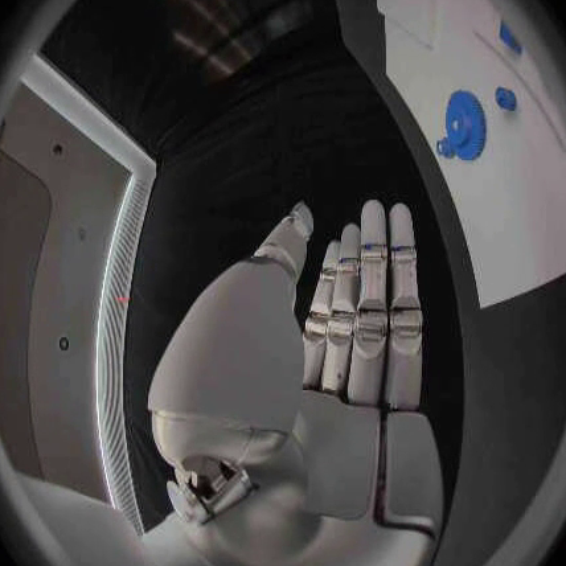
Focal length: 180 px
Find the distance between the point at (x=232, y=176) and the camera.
84.4 cm.

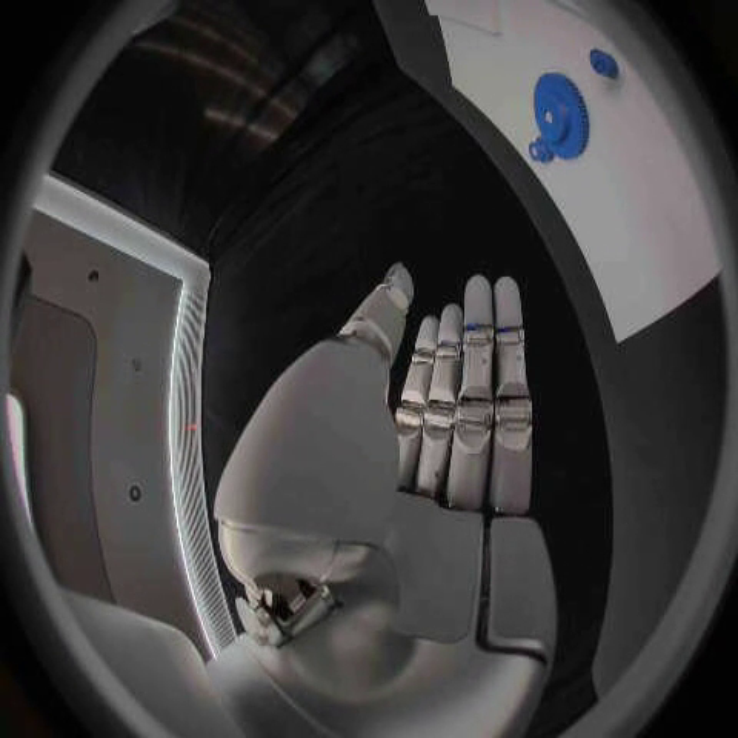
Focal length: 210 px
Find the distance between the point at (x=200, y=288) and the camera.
122.8 cm.

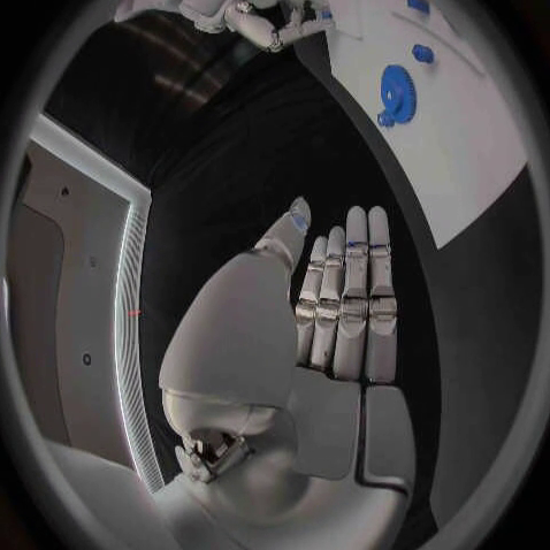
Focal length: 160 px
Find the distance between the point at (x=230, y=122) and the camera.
90.8 cm.

